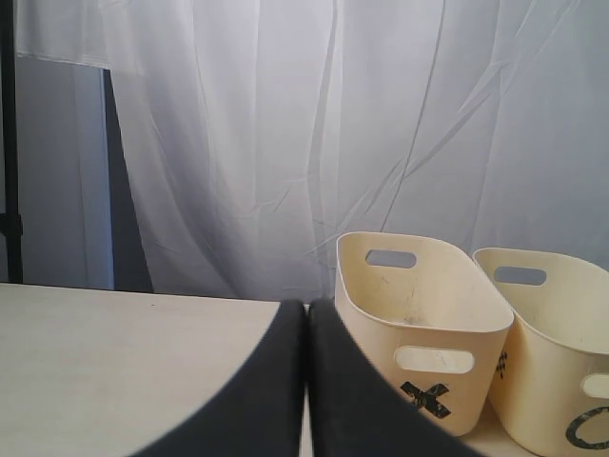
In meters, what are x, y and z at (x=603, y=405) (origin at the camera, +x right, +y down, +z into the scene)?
(0.300, 0.198, 0.472)

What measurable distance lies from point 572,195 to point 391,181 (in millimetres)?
312

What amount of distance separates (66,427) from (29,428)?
1.40 inches

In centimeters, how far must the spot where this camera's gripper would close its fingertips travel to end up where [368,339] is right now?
37.8

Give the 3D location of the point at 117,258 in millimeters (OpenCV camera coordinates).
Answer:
(-428, 118, 1086)

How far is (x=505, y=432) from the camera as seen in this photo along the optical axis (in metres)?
0.532

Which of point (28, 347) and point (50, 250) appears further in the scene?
point (50, 250)

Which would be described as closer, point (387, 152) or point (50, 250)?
point (387, 152)

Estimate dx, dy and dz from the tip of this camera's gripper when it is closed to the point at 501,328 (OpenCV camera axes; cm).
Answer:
(19.1, 8.6, 33.9)

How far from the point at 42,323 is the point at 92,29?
1.626ft

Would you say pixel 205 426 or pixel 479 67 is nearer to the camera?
pixel 205 426

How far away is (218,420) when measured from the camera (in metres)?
0.067

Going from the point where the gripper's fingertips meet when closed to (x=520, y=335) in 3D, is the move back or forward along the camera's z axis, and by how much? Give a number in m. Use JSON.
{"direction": "forward", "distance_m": 0.366}

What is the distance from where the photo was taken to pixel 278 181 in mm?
847

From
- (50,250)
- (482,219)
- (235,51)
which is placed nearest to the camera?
(235,51)

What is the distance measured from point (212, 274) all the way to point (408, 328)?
64.0cm

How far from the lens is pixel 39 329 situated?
63.0 centimetres

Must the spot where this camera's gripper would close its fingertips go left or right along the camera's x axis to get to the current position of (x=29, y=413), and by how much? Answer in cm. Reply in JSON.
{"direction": "left", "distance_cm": 28.8}

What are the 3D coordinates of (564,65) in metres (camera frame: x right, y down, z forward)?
(0.411, -0.223, 0.744)

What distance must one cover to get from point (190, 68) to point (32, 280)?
657 millimetres

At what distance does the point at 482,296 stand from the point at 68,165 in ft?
2.843

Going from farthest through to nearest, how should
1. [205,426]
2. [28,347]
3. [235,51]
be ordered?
1. [235,51]
2. [28,347]
3. [205,426]

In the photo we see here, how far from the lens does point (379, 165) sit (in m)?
0.815

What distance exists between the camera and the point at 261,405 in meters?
0.071

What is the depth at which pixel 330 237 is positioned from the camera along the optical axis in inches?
34.46

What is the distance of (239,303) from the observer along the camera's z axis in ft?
2.428

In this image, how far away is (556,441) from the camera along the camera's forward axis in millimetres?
500
